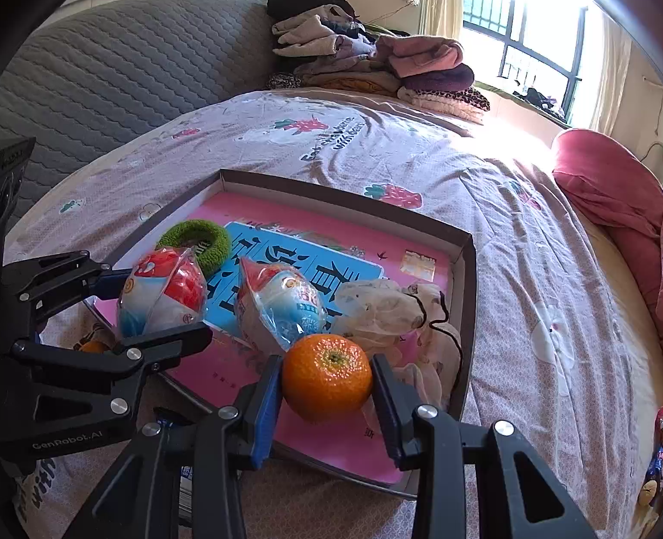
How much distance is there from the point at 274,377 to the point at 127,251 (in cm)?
22.1

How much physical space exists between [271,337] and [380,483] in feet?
0.329

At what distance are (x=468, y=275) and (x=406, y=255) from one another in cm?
6.2

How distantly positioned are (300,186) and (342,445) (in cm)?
24.8

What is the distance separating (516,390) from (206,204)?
0.369 m

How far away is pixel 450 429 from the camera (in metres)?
0.063

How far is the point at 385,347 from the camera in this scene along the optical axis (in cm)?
13.5

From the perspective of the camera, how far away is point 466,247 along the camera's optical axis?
0.755 ft

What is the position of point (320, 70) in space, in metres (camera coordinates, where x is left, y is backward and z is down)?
(0.046, -0.950, -0.911)

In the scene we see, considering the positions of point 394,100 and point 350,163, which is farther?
point 394,100

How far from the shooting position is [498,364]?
0.550 ft

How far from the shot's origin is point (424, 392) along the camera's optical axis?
0.397 ft

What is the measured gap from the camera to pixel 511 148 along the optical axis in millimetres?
574

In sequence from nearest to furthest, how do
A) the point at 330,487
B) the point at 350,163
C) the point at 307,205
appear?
the point at 330,487
the point at 307,205
the point at 350,163

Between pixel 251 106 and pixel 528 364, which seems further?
pixel 251 106

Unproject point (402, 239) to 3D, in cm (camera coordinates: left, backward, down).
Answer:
(-7.1, -25.7, -3.0)

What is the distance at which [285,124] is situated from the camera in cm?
49.2

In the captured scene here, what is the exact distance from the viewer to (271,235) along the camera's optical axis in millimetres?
252

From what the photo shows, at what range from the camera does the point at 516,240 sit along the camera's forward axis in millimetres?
280

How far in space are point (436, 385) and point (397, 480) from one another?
0.059 meters

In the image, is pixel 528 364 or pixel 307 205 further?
pixel 307 205

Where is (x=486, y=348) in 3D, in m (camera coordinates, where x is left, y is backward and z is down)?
(-0.124, -0.179, 0.060)

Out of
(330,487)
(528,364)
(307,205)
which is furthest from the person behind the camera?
(307,205)
